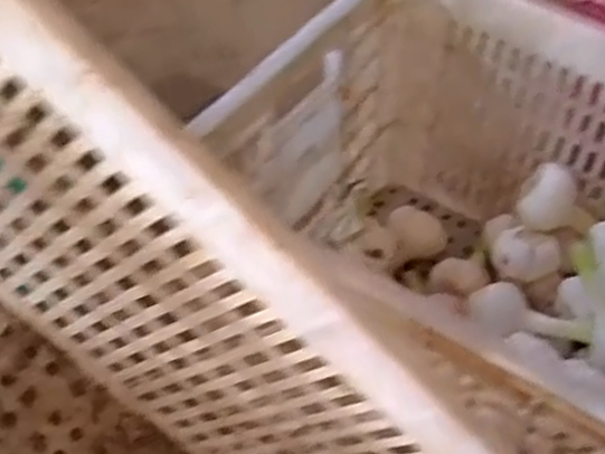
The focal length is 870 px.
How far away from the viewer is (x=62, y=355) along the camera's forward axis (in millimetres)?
641

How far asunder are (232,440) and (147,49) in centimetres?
67.6

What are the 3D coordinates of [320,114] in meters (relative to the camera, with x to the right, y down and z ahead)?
(0.017, -0.098, 0.772)

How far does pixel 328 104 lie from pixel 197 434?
310 mm

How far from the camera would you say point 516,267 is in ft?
2.628

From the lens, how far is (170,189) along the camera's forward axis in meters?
0.440

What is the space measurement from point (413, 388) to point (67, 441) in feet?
0.936

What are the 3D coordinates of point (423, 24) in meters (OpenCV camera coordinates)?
(0.114, -0.188, 0.811)

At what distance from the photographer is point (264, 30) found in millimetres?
1167

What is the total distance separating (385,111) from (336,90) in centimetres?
12.4

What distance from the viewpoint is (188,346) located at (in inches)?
21.94

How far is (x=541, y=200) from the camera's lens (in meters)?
0.805

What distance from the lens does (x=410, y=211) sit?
2.898 ft

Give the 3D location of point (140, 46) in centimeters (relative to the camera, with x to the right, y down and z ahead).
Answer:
(-20.7, -23.3, 117.0)

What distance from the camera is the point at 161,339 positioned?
1.843 feet

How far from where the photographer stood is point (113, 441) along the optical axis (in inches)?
25.63
